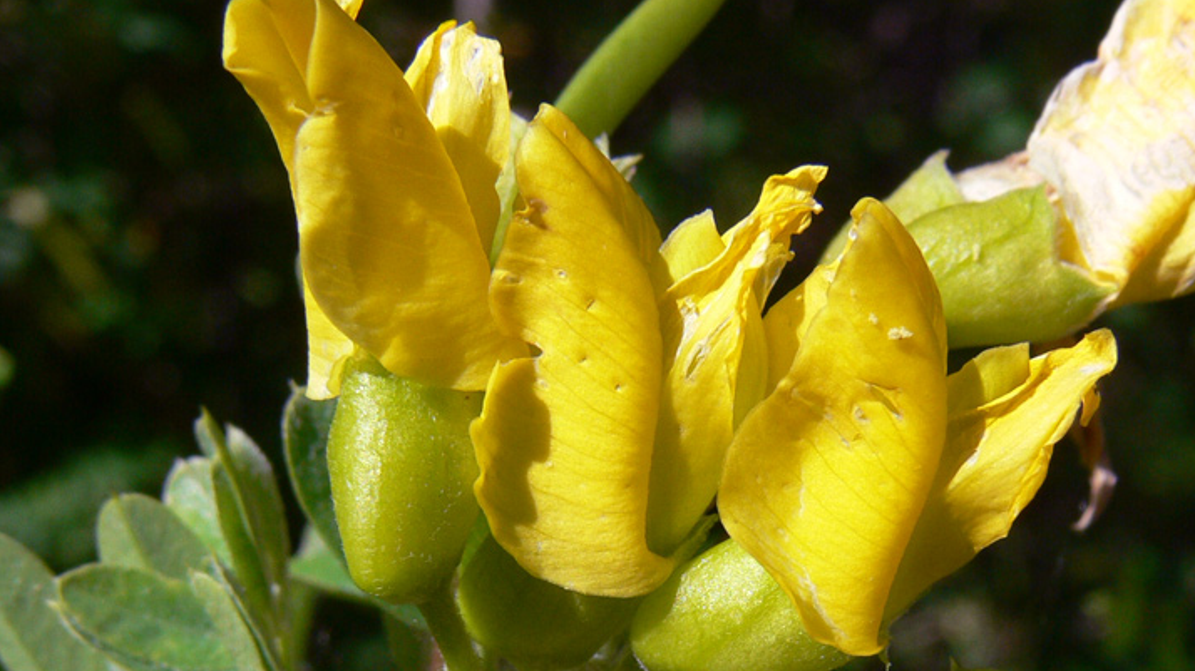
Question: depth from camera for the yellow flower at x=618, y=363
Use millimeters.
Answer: 96 mm.

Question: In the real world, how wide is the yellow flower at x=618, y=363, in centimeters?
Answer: 1.3 cm.

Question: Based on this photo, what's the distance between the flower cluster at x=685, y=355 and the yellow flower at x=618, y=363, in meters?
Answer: 0.005 m.

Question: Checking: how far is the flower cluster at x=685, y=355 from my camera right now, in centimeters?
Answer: 9.9 cm.

